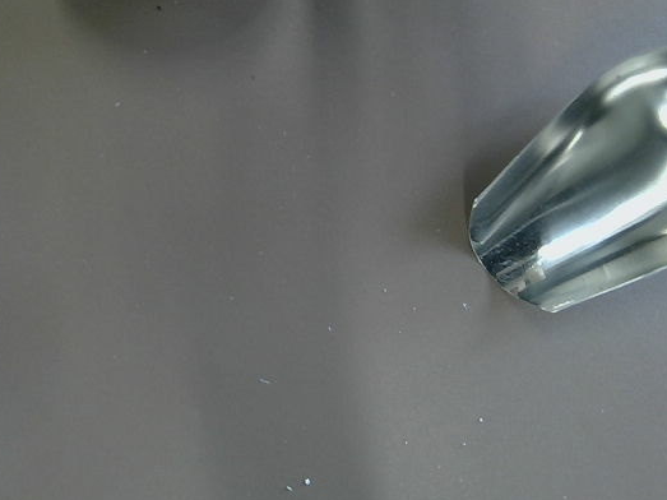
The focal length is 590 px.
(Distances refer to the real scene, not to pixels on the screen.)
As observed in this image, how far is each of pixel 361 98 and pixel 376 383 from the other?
156mm

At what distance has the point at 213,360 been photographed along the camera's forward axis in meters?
0.335

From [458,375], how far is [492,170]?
11.3 cm

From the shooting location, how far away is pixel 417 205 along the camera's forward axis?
319 millimetres

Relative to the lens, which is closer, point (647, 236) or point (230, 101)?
point (647, 236)

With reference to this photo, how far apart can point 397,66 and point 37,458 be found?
11.88 inches

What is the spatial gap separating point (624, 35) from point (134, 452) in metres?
0.353

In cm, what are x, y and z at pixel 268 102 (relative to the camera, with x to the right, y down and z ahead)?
(-3.6, -8.1, 32.3)

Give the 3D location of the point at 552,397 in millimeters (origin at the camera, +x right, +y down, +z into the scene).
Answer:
(118, 79, 318)

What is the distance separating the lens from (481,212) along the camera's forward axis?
30.0 cm

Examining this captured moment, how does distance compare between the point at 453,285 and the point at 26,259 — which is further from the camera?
the point at 26,259

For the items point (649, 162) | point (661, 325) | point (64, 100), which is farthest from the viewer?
point (64, 100)

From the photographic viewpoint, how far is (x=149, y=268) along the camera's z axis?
1.100ft

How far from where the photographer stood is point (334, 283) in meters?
0.326

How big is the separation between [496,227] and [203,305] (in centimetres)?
16.5

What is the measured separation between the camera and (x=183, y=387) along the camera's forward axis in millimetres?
337

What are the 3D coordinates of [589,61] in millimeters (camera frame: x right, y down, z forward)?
(136, -100, 305)

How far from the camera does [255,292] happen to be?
1.083ft

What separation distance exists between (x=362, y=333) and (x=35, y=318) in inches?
7.39

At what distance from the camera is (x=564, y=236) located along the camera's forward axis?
291 millimetres

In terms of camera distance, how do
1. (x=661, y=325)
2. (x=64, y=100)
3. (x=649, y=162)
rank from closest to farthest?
1. (x=649, y=162)
2. (x=661, y=325)
3. (x=64, y=100)

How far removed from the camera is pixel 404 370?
1.065 feet

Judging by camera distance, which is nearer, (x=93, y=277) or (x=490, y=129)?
(x=490, y=129)
